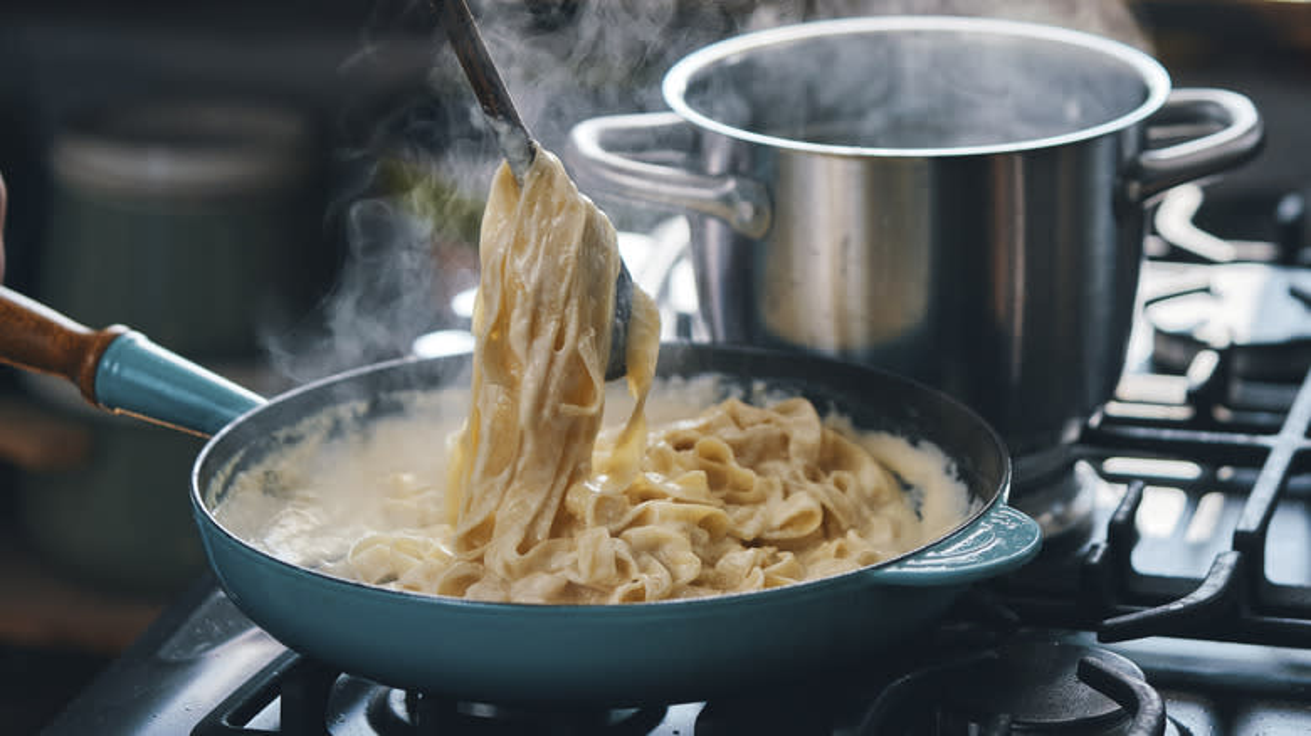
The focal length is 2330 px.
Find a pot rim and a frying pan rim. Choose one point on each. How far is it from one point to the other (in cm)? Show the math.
Pot rim: pixel (895, 26), depth: about 108.0 cm
Frying pan rim: pixel (600, 610), depth: about 78.4 cm
Offset across the image: about 27.2 cm
Depth offset = 108.0 - 78.4 = 29.6 cm
Straight-line distance = sqrt(offset across the image^2 + depth offset^2) = sqrt(27.2^2 + 29.6^2) = 40.2 cm
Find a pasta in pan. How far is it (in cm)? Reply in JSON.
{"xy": [587, 474], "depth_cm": 94.4}
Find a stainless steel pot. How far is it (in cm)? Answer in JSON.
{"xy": [921, 199], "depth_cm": 94.4}
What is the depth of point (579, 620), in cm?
78.7
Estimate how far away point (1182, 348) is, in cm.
114.3
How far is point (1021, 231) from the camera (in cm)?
95.0
